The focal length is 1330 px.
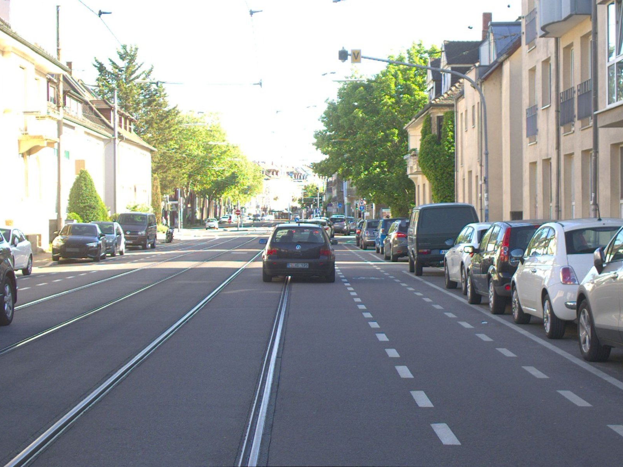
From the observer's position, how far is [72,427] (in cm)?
989

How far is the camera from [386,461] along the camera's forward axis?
8.38 metres

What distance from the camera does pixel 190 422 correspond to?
382 inches

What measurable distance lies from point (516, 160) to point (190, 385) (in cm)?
3709

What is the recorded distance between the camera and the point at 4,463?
27.4 feet

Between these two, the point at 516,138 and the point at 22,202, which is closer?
the point at 516,138

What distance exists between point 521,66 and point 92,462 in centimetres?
3992

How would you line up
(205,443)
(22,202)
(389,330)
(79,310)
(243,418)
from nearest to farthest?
(205,443), (243,418), (389,330), (79,310), (22,202)

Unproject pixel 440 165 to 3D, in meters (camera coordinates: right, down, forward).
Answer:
(6.25, -3.23, 64.35)

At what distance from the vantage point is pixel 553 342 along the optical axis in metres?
16.5

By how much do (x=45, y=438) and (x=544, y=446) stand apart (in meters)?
3.43

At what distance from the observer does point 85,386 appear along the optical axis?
1198cm

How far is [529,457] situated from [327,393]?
321cm

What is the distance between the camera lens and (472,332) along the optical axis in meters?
17.7

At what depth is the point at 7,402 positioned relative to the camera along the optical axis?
427 inches

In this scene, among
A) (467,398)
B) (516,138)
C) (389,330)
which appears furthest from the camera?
(516,138)

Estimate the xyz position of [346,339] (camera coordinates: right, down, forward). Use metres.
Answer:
(0.43, 1.31, 16.53)

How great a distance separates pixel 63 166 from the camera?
7234cm

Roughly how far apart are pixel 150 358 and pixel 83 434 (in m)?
5.20

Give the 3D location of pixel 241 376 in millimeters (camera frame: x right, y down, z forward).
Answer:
(-658, 1354, 12668)

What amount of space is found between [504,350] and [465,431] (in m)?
5.96

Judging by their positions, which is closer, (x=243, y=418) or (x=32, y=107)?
(x=243, y=418)

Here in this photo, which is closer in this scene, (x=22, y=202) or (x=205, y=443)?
(x=205, y=443)
